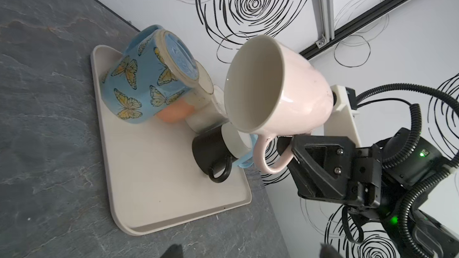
On the horizontal axis of the image, the gripper is positioned relative to the black mug on the right.
Horizontally, the tray at column 162, row 194 falls on this side of the gripper in the photo: left
Along the image's vertical axis, the tray at column 162, row 194 is displaced from the black mug in this direction: down.
